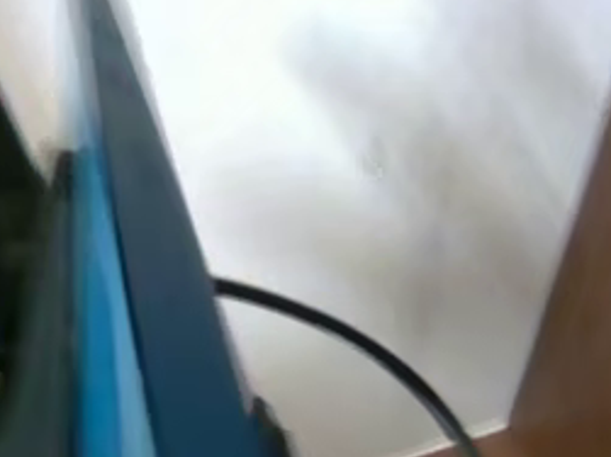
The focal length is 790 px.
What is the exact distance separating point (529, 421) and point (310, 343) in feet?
1.082

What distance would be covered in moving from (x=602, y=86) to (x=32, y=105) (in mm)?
381

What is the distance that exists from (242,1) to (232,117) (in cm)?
8.0

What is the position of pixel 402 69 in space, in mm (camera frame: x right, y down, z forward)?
(57, -97, 501)

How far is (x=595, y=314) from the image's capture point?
2.277 feet

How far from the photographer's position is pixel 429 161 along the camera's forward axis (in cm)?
57.4

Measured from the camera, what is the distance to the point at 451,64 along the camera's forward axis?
511mm

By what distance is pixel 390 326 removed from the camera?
28.64 inches

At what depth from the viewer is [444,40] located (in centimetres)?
49.4

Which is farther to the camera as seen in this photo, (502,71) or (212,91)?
(502,71)

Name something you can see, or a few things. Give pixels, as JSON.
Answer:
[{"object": "thin blue slab", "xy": [149, 360]}]

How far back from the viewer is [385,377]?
79.9cm

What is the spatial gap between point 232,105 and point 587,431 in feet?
1.645

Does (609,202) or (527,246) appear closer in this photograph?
(609,202)

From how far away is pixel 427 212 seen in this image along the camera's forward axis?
618 mm

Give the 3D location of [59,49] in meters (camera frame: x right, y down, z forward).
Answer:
(-0.130, -0.095, 0.407)

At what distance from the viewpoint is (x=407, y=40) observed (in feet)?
1.593

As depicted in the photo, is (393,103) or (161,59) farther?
(393,103)
